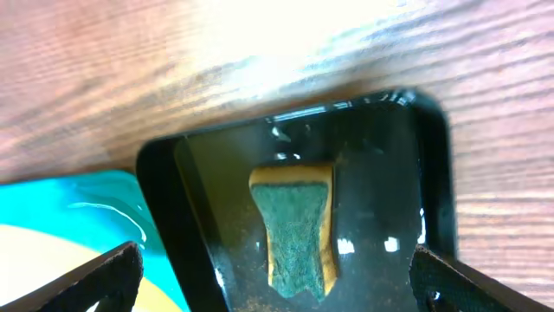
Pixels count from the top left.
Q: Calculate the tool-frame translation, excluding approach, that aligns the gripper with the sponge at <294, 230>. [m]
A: You'd move 0.013 m to the right and 0.052 m down.
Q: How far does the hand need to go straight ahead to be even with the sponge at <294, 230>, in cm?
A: 7.7 cm in the pointing direction.
